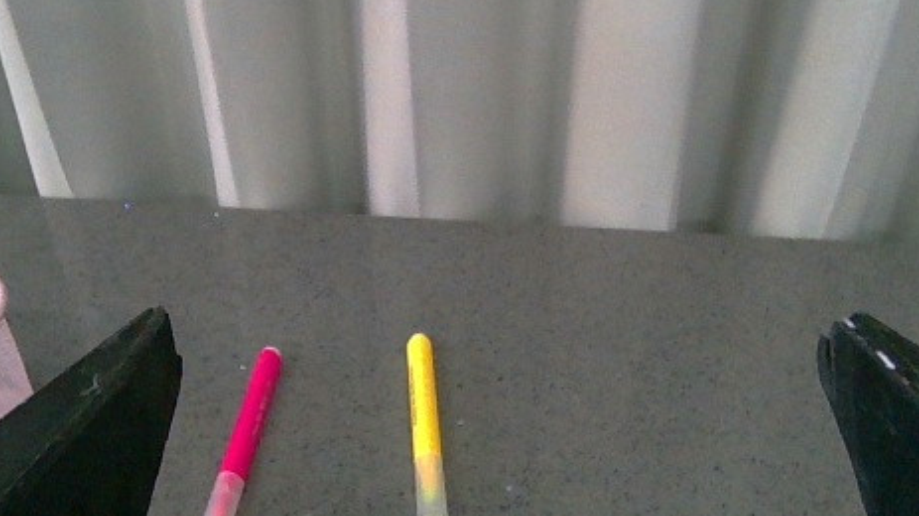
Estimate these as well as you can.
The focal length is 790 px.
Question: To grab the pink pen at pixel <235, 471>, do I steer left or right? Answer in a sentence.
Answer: That's left.

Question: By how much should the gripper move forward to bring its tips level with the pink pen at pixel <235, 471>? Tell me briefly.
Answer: Around 204 millimeters forward.

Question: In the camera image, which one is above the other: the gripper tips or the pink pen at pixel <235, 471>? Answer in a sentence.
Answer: In the camera image, the gripper tips are above the pink pen at pixel <235, 471>.

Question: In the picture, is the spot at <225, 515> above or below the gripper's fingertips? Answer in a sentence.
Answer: The spot at <225, 515> appears below the gripper's fingertips in the picture.

